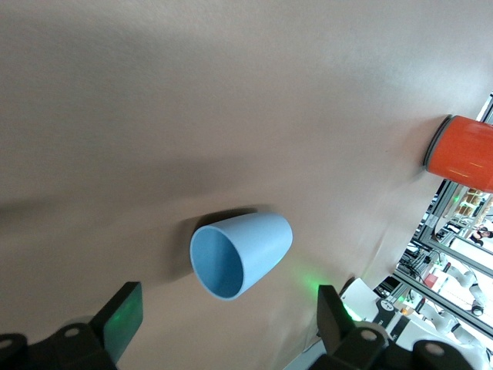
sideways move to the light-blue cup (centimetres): right by 0.9
